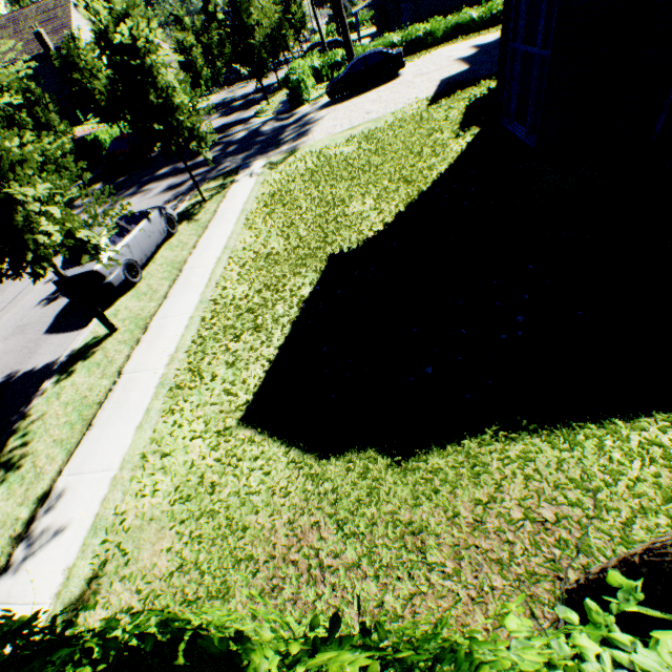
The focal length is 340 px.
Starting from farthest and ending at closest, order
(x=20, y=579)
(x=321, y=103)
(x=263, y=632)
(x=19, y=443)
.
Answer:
(x=321, y=103)
(x=19, y=443)
(x=20, y=579)
(x=263, y=632)

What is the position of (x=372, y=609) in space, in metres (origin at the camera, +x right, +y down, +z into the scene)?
(0.36, 2.74, 3.37)

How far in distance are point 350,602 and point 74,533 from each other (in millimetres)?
4389

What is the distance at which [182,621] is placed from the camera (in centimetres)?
264

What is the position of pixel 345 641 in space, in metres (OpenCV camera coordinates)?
(0.04, 1.23, 1.36)

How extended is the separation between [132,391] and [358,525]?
5.55m

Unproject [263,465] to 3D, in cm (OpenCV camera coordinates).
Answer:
(-111, 198, 512)

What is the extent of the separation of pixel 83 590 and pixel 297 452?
335 cm

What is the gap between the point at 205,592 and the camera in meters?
4.13

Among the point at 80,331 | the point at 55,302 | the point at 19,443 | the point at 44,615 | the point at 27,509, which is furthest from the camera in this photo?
the point at 55,302

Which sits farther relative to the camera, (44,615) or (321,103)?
(321,103)

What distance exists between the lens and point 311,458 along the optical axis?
4.92 m

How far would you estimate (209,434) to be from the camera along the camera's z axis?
5875 mm

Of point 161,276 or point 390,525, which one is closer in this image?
point 390,525

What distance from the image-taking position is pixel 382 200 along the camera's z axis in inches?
384

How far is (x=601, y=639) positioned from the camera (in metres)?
2.39

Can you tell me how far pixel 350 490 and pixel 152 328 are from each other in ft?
22.1

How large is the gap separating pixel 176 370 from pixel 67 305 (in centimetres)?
652

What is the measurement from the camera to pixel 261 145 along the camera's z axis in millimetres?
18953

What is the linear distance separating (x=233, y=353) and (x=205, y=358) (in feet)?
2.24

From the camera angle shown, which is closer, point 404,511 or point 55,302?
point 404,511

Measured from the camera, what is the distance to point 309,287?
809 centimetres

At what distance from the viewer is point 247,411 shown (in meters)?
5.88
